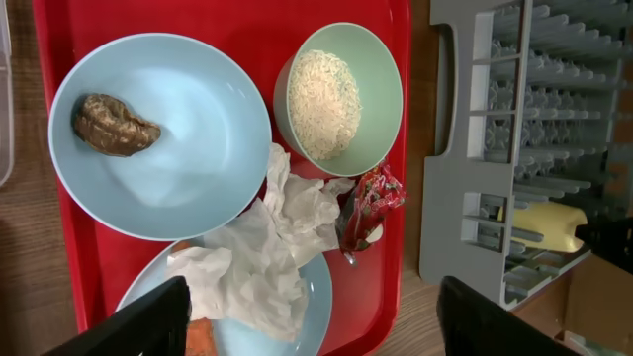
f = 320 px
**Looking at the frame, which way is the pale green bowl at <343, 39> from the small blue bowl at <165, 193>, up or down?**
up

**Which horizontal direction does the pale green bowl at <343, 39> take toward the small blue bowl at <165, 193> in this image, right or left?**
left

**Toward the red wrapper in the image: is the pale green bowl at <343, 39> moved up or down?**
down

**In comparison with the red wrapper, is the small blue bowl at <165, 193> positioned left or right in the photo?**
left

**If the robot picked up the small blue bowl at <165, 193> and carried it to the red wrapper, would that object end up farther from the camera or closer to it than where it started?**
farther

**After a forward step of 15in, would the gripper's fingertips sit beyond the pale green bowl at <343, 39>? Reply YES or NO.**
YES.

